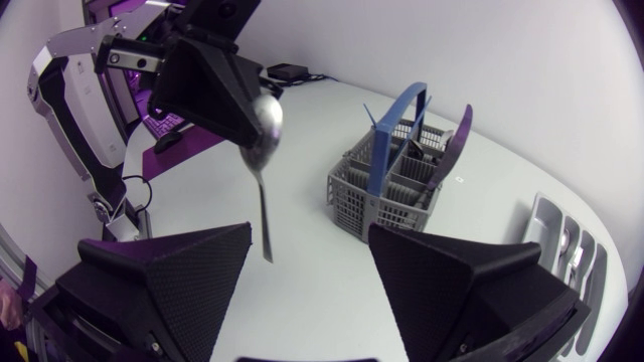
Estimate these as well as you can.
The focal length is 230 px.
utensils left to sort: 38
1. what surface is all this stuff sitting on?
a white tabletop
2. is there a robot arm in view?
yes, there is
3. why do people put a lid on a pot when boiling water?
it traps the heat so the water boils faster.
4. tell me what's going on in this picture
a robot arm is holding a metal spoon over a white table. there's a grey cutlery basket with a blue handle in the middle, and a tray with utensils off to the right. the open jaws of another gripper show at the bottom.
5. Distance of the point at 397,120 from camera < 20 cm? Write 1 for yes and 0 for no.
0
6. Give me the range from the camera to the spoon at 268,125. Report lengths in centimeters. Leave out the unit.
11.1
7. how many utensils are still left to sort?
38 utensils
